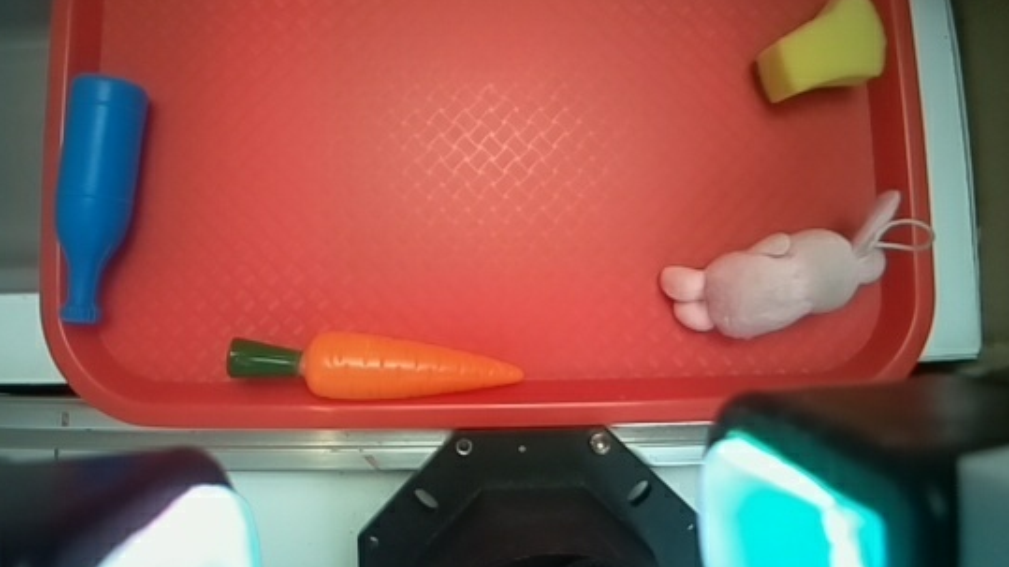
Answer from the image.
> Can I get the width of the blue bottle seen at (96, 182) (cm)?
Around 3 centimeters, I'd say.
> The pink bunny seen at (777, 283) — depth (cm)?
25 centimeters.
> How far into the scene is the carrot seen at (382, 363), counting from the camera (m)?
It's about 0.26 meters away.
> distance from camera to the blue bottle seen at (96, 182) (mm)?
258 millimeters, roughly.
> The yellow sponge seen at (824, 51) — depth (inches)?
It's about 11 inches away.
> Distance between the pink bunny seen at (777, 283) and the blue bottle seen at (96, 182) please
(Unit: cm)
Estimated: 29 centimeters.
